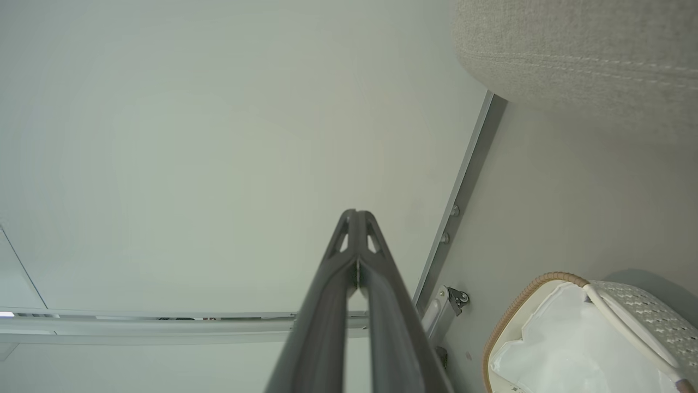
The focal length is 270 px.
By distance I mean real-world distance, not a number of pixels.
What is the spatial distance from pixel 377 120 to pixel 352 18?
0.211 m

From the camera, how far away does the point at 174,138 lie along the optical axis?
578 millimetres

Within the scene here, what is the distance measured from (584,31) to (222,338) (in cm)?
93.3

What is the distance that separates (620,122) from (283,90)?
0.542 metres

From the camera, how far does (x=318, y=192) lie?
0.695 meters

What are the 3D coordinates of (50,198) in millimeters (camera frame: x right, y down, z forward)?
(-700, 3, 592)

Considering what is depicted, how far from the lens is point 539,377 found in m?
0.437

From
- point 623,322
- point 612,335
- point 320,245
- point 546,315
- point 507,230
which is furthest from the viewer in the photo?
point 320,245

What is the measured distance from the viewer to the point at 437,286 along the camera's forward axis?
0.922 m

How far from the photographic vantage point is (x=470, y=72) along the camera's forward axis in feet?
1.071

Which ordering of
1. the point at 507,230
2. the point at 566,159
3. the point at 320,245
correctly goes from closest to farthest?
the point at 566,159 → the point at 507,230 → the point at 320,245

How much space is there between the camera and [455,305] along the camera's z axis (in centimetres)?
74.0

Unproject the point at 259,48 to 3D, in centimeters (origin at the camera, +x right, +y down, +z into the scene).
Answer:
(-17.8, -29.6, 52.7)

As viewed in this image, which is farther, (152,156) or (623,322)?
(152,156)

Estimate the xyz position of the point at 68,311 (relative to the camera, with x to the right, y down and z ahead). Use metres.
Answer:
(-0.830, 0.339, 0.746)

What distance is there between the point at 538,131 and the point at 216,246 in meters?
0.833

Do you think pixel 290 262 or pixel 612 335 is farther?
pixel 290 262

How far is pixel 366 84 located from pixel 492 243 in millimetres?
501

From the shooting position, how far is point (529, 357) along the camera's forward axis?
0.442m

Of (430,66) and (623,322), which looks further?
(430,66)

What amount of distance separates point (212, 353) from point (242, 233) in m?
0.336

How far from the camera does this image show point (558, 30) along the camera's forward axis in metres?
0.170

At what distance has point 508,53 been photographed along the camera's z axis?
0.227 metres
